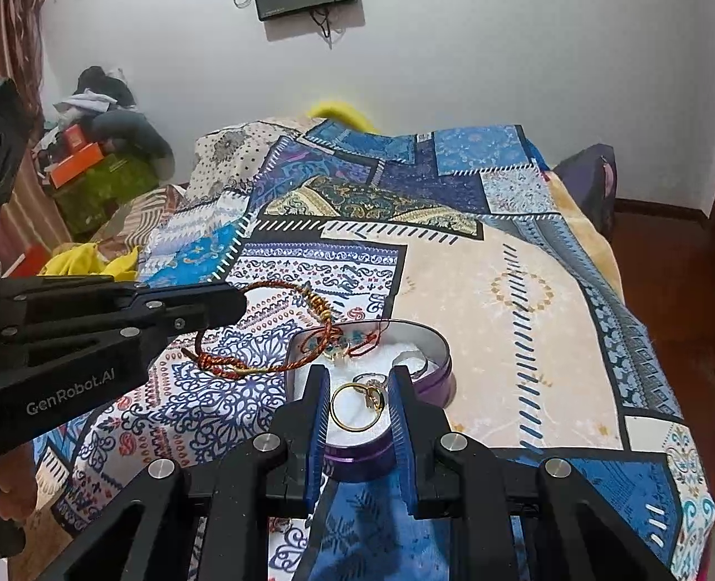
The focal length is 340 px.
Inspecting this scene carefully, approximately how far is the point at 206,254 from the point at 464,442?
344mm

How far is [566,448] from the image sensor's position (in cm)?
14.8

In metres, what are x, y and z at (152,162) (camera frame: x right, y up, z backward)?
(-1.101, 0.691, -1.530)

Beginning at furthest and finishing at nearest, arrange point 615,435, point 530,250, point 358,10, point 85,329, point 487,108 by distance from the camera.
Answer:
point 487,108 > point 358,10 > point 530,250 > point 615,435 > point 85,329

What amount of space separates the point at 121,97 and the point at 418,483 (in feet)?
6.475

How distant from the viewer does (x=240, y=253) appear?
348 millimetres

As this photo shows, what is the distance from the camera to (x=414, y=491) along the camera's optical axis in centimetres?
6.7

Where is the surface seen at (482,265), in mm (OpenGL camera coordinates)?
(112, 23, -295)

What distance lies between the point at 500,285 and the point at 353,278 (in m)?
0.128

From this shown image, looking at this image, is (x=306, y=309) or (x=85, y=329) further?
(x=306, y=309)

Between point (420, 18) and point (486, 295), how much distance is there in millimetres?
1284

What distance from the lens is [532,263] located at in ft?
0.952

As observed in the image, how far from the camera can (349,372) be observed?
0.207 metres

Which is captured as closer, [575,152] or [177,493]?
[177,493]

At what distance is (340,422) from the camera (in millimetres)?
171

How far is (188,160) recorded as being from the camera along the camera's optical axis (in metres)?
1.554

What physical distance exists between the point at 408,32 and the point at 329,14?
0.317 meters

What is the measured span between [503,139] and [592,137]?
97.1cm

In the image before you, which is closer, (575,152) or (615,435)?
(615,435)

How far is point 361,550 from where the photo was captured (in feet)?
0.429

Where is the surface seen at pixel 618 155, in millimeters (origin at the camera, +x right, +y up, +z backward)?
(1214, 624, -1163)

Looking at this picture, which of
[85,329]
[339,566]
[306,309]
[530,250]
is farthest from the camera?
[530,250]

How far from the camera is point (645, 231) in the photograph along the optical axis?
1220 mm
